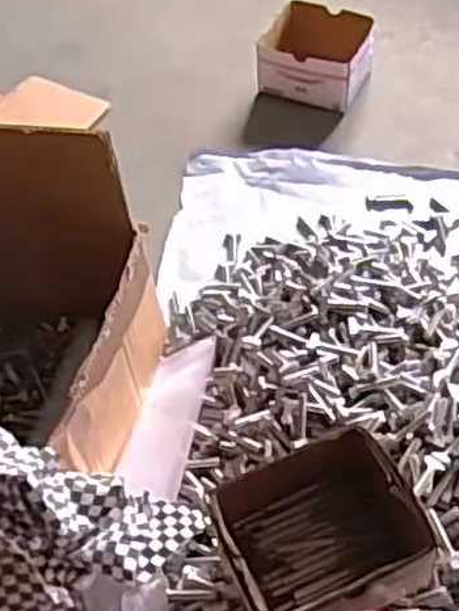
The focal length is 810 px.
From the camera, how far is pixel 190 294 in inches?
40.72

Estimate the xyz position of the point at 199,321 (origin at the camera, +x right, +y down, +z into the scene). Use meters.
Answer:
(-0.035, 0.021, 0.992)

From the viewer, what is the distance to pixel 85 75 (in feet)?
4.514

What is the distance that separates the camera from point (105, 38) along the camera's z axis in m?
1.450

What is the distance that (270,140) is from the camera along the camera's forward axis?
4.111 feet

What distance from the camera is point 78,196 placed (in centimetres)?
81.8

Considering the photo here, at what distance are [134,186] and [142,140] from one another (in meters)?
0.106

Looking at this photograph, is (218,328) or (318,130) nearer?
(218,328)

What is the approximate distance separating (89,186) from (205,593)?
0.400 metres

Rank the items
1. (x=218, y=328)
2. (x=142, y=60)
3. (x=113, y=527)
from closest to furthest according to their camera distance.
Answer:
(x=113, y=527) < (x=218, y=328) < (x=142, y=60)

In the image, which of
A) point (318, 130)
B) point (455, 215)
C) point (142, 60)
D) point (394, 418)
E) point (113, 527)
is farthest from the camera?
point (142, 60)

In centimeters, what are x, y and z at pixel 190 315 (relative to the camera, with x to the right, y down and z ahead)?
(-4.7, 1.3, 100.8)

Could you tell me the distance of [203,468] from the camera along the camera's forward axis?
31.42 inches

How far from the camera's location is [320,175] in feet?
3.828

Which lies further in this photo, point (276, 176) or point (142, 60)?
point (142, 60)

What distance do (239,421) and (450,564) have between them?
249 mm

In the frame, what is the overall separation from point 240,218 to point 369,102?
33.5cm

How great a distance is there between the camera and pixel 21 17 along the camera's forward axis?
151.8 centimetres

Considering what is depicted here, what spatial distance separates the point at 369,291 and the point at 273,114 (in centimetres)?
47.1

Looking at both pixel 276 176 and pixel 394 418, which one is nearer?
pixel 394 418

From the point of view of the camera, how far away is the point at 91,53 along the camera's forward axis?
141.9cm

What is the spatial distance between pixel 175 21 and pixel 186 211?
0.499 metres

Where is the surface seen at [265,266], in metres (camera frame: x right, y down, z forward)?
(0.047, -0.049, 1.039)
